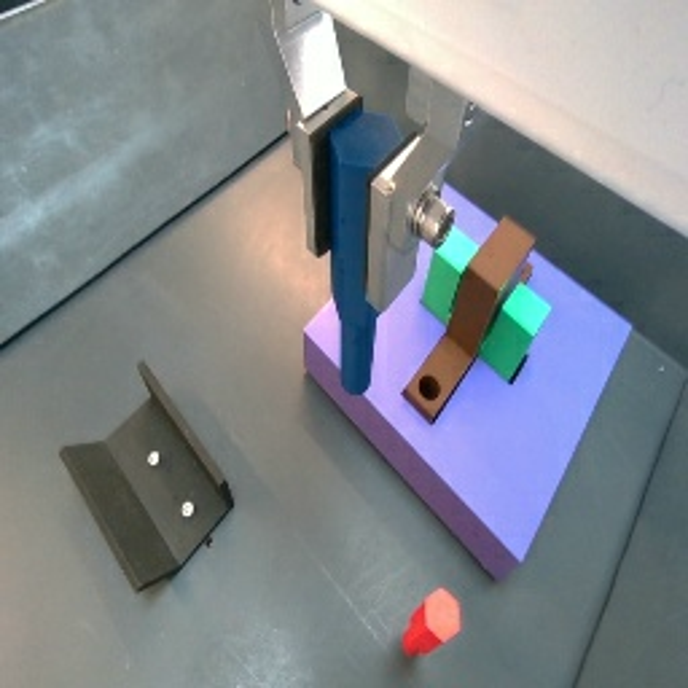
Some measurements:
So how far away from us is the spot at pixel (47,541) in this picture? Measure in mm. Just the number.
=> 353
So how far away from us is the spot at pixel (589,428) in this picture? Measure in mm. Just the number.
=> 420
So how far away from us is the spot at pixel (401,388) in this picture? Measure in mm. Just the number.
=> 369
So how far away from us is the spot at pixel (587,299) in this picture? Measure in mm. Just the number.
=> 422
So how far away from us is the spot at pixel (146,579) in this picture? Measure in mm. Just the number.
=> 313
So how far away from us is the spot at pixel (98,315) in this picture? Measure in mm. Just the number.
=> 456
